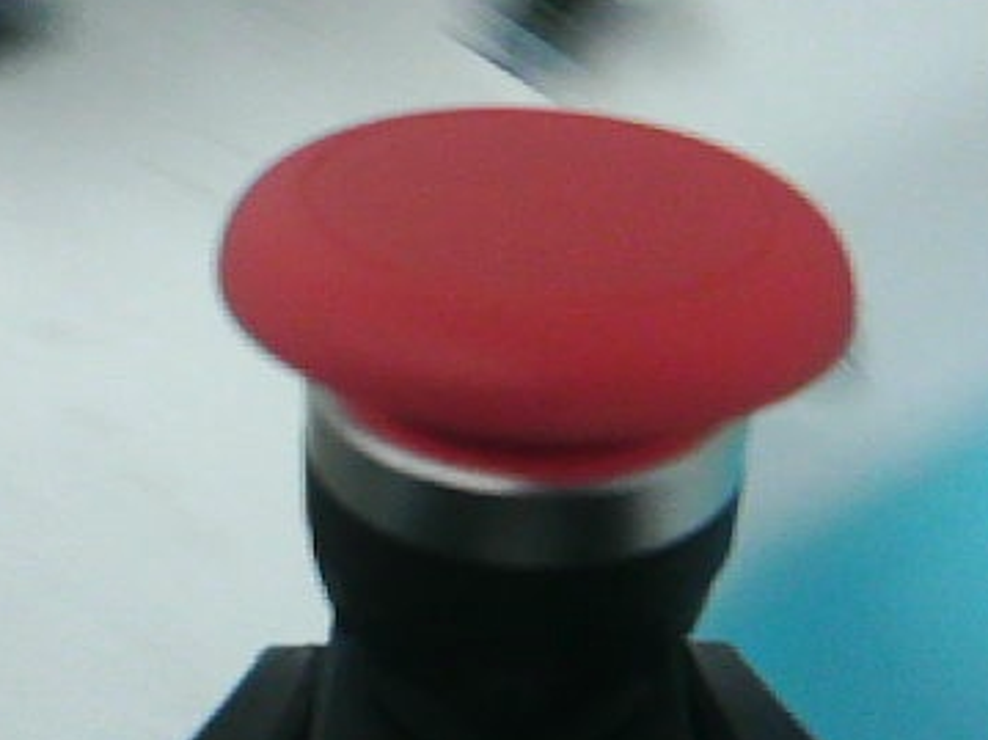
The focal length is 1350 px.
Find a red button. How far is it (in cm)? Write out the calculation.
Position in the image: (560, 295)
Edges: (227, 239), (846, 342)
Span in pixels = √((846 − 227)² + (342 − 239)²) = 628 px
True span ≈ 4.1 cm
Depth = focal length × true span ÷ span in pixels = 1350 × 4.1 ÷ 628 = 8.8 cm
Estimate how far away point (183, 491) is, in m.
0.37
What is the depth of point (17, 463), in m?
0.36
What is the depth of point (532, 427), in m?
0.08
